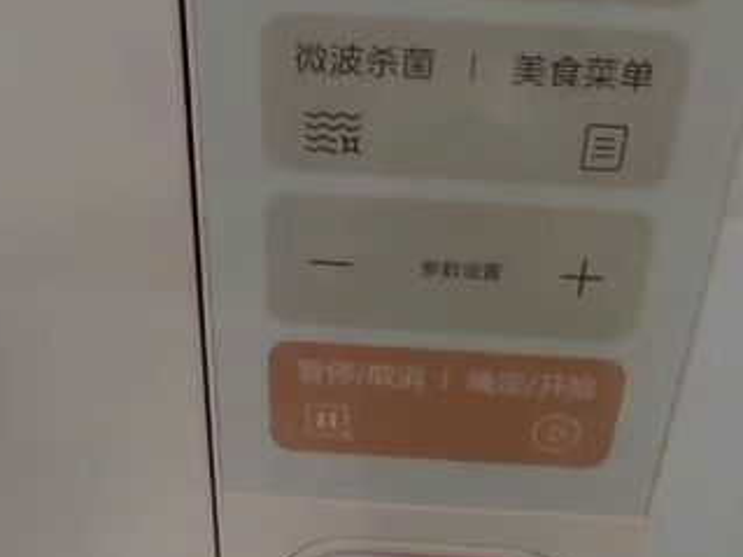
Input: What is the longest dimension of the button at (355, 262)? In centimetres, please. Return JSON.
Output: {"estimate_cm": 5.8}
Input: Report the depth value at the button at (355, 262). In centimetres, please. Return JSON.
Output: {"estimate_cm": 14.2}
